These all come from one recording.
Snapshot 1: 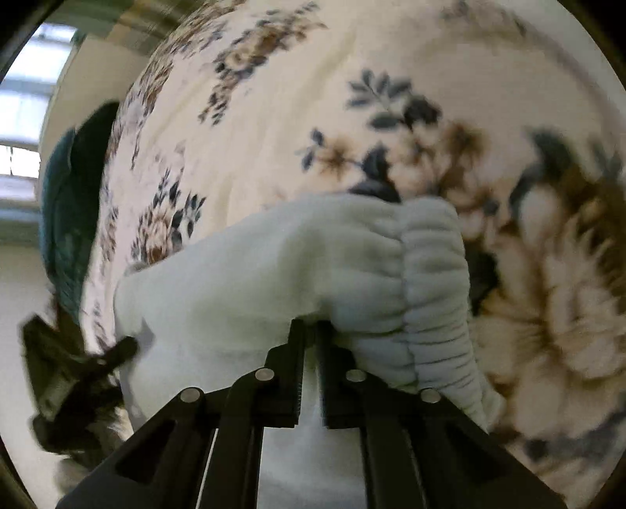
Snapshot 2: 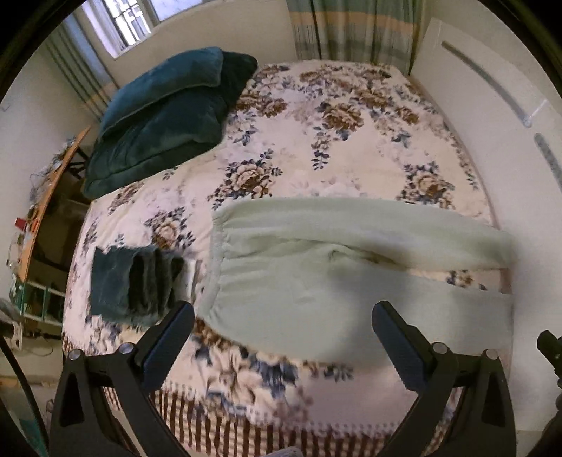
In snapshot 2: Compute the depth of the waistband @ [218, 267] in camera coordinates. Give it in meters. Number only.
0.532
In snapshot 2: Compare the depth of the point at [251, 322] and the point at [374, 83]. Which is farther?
point at [374, 83]
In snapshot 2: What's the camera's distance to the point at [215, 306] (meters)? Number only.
0.485
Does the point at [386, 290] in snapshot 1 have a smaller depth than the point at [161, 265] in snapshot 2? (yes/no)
yes
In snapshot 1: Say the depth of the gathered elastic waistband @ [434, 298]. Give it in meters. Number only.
0.083
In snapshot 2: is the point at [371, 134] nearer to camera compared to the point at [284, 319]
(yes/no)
no
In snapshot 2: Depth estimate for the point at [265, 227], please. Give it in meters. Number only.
0.558
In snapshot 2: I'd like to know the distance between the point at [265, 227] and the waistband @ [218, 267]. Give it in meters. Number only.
0.161
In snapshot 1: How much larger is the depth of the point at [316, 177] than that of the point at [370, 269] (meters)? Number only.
0.076
